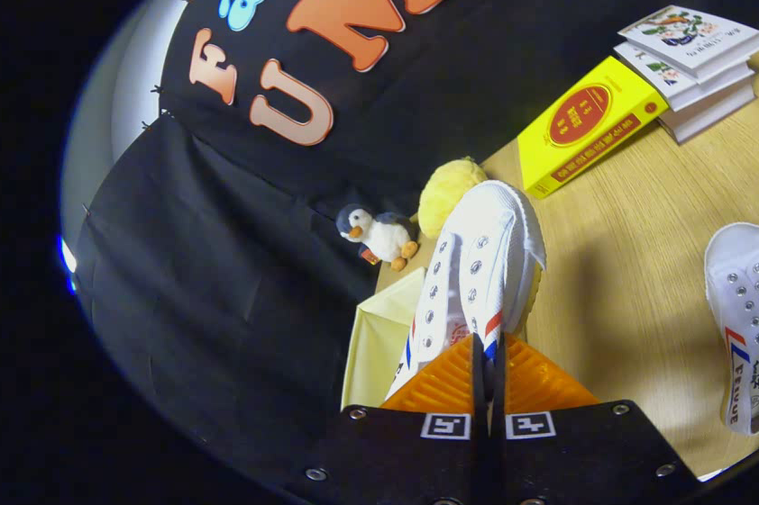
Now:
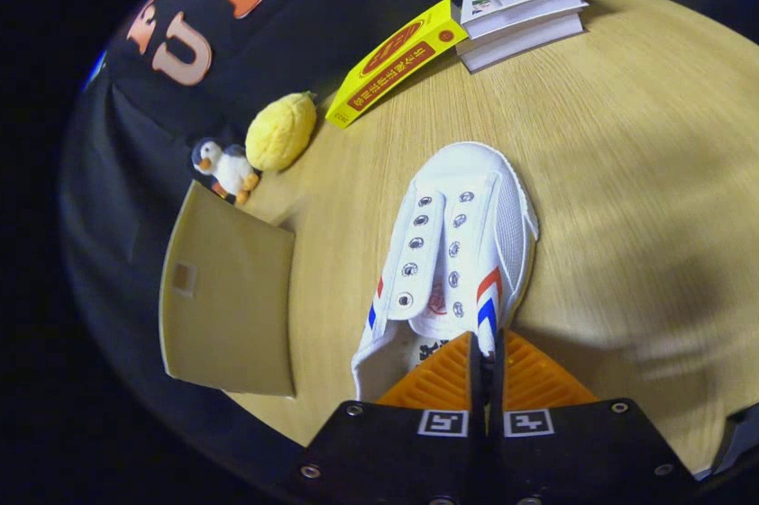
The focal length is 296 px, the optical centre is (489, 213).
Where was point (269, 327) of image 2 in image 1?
hidden
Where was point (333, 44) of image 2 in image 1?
[481, 106]
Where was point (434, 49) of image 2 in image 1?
[640, 120]
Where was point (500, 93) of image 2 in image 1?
[722, 165]
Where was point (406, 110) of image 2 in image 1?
[626, 179]
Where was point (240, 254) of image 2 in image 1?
hidden
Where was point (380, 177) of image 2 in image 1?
[637, 248]
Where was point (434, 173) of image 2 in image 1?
[733, 247]
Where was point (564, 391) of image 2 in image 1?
on the gripper
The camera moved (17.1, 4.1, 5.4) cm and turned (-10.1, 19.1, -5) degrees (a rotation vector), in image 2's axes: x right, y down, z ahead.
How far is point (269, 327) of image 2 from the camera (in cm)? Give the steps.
Same point in image 1: hidden, so can't triangulate
Depth: about 24.2 cm
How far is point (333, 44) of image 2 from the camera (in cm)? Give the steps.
Same point in image 1: (481, 106)
Lens distortion: too large to triangulate
Depth: about 52.1 cm
